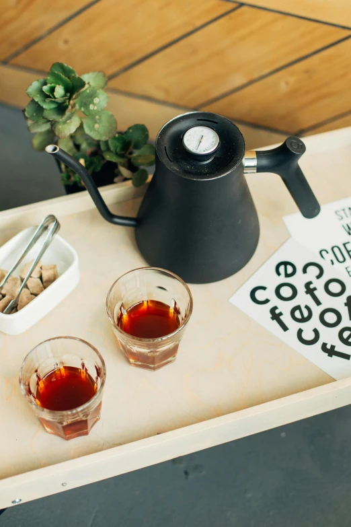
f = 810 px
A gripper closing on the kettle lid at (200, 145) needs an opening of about 9 centimetres.
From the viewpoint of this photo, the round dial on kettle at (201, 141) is 84 centimetres away.
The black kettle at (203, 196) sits 85 centimetres from the camera.
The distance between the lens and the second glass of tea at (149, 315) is 92 centimetres.
